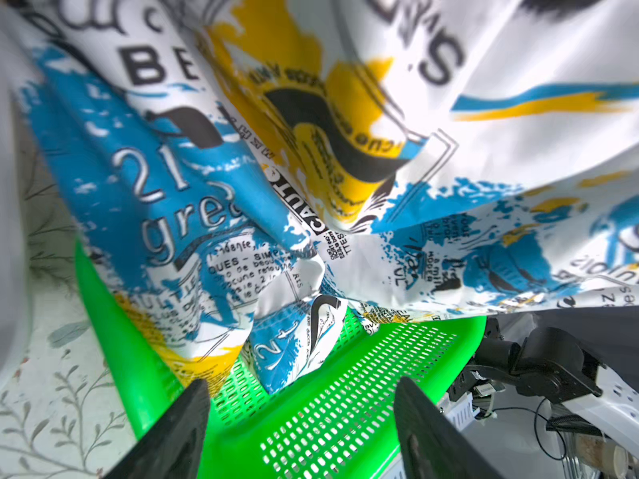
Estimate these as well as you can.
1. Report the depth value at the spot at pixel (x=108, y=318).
around 4.9 in
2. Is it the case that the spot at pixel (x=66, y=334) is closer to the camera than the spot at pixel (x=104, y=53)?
no
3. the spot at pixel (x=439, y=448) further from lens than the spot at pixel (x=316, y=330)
no
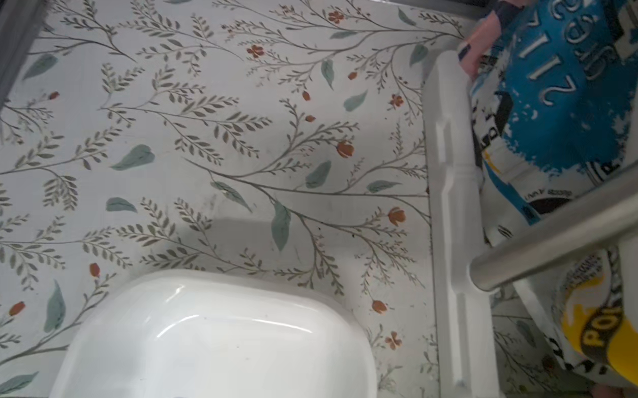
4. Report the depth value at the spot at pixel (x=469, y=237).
around 9.7 in
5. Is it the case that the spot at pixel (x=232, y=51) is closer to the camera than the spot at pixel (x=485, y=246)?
no
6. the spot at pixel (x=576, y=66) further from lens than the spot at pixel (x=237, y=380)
no
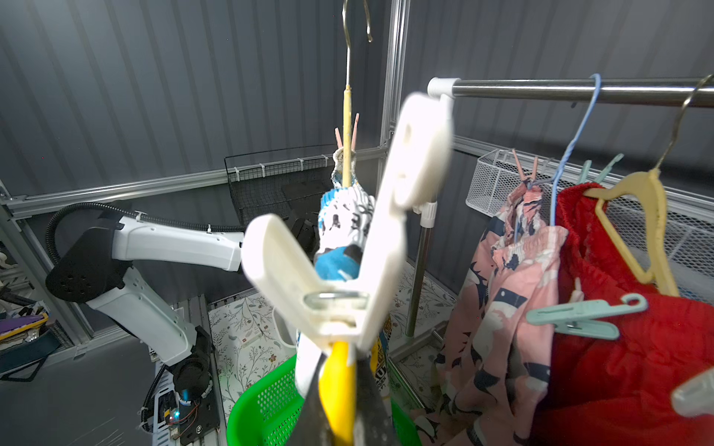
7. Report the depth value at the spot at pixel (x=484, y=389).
around 10.5 in
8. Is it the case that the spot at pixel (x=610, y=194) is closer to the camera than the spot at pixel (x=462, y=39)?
yes
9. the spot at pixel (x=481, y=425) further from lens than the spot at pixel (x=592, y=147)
no
